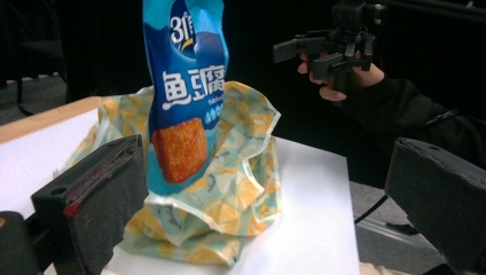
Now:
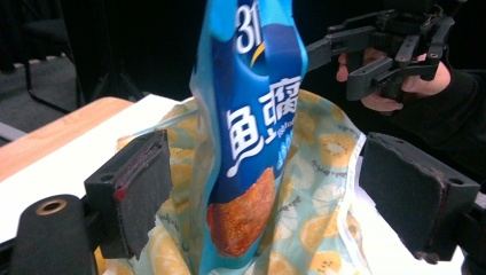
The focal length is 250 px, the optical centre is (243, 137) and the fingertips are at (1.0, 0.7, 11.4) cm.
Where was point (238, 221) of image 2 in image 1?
[175, 149]
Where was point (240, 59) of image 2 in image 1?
[173, 44]
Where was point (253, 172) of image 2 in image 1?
[184, 115]
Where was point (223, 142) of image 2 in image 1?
[157, 86]
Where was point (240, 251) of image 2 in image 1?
[179, 178]
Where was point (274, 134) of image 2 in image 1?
[201, 97]
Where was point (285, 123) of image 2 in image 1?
[216, 97]
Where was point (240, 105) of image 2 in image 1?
[173, 71]
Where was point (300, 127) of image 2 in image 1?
[240, 112]
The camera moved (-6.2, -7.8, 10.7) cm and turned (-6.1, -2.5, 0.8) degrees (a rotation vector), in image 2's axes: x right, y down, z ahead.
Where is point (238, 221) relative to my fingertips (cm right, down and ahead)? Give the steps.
Match in image 1: (175, 149)
Lens distortion: small
Without the rotation = (175, 149) rotated by (6.1, 2.5, -0.8) degrees = (187, 123)
Parallax in y = 123 − 221 = -98 px
Pixels from centre = 123 − 137 = -14 px
Depth = (focal length × move down − pixels from centre × move ahead) ÷ parallax = (250 × (-7.8) − (-14) × 10.7) ÷ (-98) = (-1950 − (-149.8)) ÷ (-98) = -1800.2 ÷ (-98) = 18.4 cm
Right of the camera = (x − centre x) × depth ÷ focal length = (238 − 243) × 18.4 ÷ 250 = -0.4 cm
Down from the camera = (y − centre y) × depth ÷ focal length = (221 − 137) × 18.4 ÷ 250 = 6.2 cm
Offset = (right, down, depth) − fingertips = (-0.4, 6.2, 18.4) − (1.0, 0.7, 11.4) = (-1.4, 5.5, 7.0) cm
Between the fingers? no
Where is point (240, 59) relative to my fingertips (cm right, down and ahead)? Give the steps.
Match in image 1: (173, 44)
Lens distortion: small
Without the rotation = (173, 44) rotated by (6.1, 2.5, -0.8) degrees = (180, 15)
Parallax in x = 180 − 240 = -60 px
Pixels from centre = 180 − 243 = -63 px
Depth = (focal length × move right − pixels from centre × move ahead) ÷ parallax = (250 × (-6.2) − (-63) × 10.7) ÷ (-60) = (-1550 − (-674.1)) ÷ (-60) = -875.9 ÷ (-60) = 14.6 cm
Right of the camera = (x − centre x) × depth ÷ focal length = (240 − 243) × 14.6 ÷ 250 = -0.2 cm
Down from the camera = (y − centre y) × depth ÷ focal length = (59 − 137) × 14.6 ÷ 250 = -4.6 cm
Offset = (right, down, depth) − fingertips = (-0.2, -4.6, 14.6) − (1.0, 0.7, 11.4) = (-1.2, -5.3, 3.2) cm
Between the fingers? no
